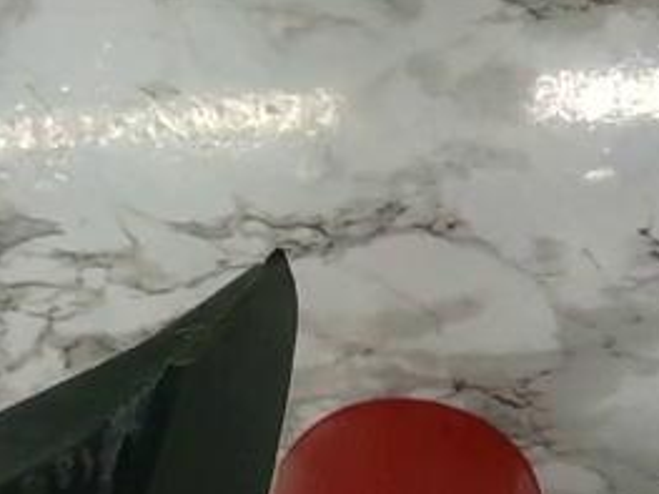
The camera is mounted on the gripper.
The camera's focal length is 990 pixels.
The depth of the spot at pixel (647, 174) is thirty-two centimetres.
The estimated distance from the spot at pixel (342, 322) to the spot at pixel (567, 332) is eight centimetres.
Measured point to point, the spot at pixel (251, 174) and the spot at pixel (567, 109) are eleven centimetres apart.
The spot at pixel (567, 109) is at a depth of thirty-one centimetres.
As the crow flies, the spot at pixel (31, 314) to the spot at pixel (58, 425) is thirty-one centimetres.
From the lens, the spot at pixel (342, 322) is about thirty-seven centimetres away.
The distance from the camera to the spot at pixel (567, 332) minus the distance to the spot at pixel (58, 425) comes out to twenty-six centimetres.
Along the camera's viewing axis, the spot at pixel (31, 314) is thirty-nine centimetres out.
